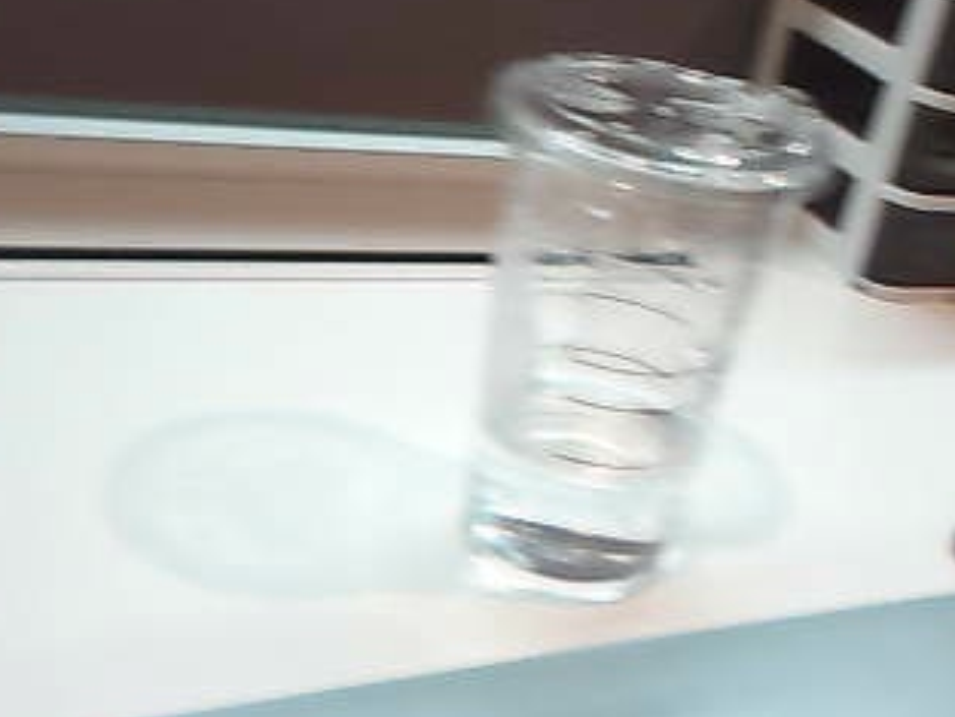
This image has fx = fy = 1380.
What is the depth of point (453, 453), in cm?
47.6
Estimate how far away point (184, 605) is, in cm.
37.8
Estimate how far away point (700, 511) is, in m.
0.475
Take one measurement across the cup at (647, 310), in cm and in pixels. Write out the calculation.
Real span ≈ 15.6 cm
Edges: (632, 587), (662, 66)
Span in pixels = √((662 - 632)² + (587 - 66)²) = 522 px
